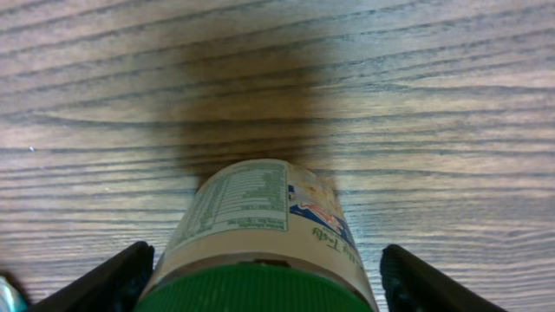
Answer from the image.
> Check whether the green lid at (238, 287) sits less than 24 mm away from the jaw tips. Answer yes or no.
no
